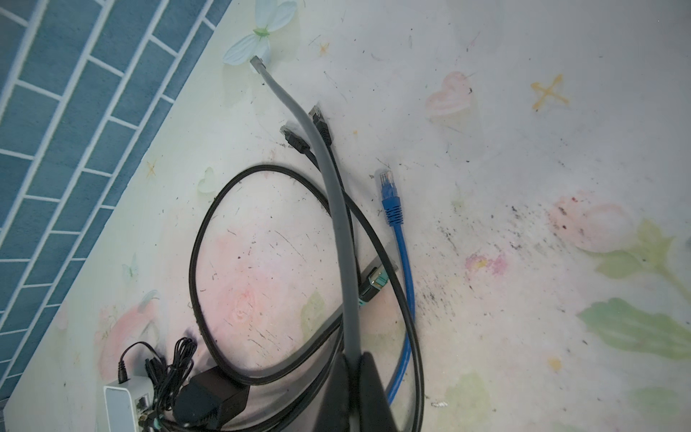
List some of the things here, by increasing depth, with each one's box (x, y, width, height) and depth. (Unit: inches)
- blue ethernet cable: [380, 171, 35, 234], 7.9 in
- black power adapter: [173, 366, 76, 63], 9.1 in
- white plastic box: [104, 376, 50, 56], 11.2 in

